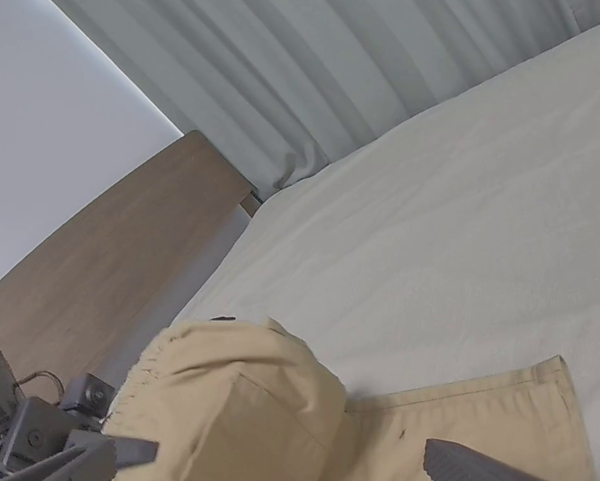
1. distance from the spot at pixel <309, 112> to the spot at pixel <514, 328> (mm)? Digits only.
1132
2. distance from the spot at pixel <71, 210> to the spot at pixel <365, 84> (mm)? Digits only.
1098
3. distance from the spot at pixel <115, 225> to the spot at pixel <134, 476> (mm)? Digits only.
1071
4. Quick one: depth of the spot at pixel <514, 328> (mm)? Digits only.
271
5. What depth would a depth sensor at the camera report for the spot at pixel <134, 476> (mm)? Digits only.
136
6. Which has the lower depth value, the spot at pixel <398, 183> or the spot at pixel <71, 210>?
spot at pixel <398, 183>
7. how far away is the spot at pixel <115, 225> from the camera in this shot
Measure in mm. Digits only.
1041
